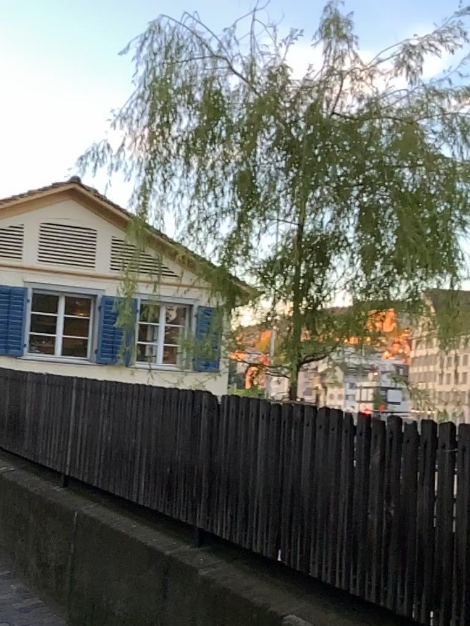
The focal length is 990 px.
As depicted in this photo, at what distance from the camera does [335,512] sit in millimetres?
3250

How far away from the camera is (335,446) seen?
3.30m

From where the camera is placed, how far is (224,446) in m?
3.95

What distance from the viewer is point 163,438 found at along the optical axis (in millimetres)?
4433

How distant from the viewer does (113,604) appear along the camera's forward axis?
457cm

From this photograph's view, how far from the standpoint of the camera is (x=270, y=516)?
11.8 ft

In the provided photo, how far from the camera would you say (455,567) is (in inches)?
106

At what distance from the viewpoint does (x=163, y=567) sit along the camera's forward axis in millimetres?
4152
